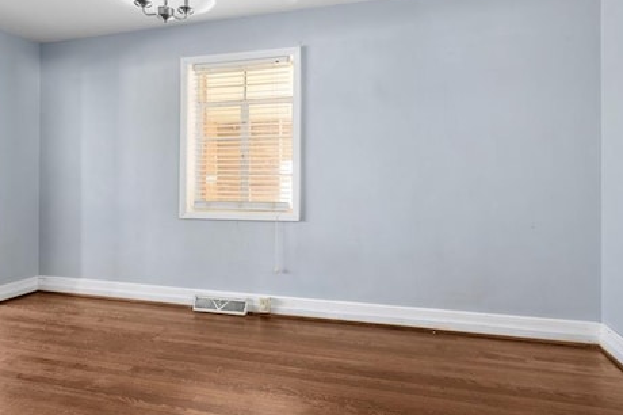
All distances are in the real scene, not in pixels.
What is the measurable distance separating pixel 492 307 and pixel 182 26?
3.63 meters

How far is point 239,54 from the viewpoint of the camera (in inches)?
139

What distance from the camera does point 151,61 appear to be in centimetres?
377

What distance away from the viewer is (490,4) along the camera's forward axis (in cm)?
302

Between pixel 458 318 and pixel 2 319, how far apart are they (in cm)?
377

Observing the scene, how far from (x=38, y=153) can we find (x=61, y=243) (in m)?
1.00

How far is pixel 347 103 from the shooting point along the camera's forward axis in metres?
3.31

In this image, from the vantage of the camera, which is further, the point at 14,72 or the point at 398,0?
the point at 14,72

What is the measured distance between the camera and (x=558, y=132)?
294cm

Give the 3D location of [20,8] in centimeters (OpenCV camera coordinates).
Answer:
(-252, -172, 324)

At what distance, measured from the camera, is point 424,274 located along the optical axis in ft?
10.6

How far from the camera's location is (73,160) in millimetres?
4047

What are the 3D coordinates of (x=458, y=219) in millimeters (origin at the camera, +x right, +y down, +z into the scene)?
(1127, 81, 3156)

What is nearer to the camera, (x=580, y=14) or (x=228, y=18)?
(x=580, y=14)

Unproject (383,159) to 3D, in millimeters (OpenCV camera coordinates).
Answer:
(582, -397, 3265)

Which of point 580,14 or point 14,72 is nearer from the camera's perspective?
point 580,14

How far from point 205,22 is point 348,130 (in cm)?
173

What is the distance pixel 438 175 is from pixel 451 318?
111cm

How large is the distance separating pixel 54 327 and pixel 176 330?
99cm

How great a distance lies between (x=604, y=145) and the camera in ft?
9.29

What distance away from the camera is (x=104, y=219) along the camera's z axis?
3.97 metres
